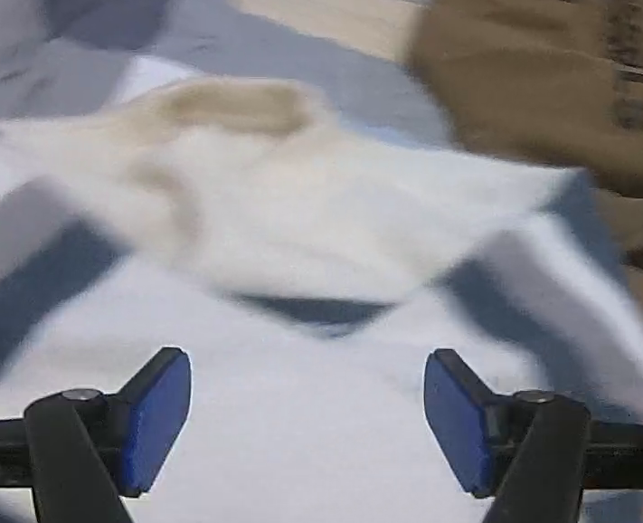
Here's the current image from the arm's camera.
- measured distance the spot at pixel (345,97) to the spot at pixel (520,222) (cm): 27
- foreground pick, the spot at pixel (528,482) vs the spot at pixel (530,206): spot at pixel (528,482)
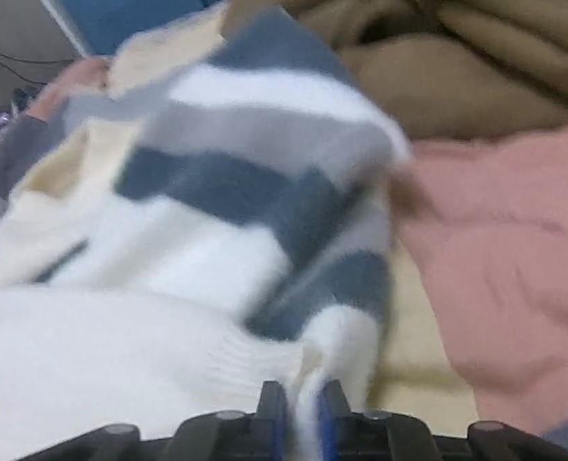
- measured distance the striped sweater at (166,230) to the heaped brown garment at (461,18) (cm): 23
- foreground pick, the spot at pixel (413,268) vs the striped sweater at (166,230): spot at pixel (413,268)
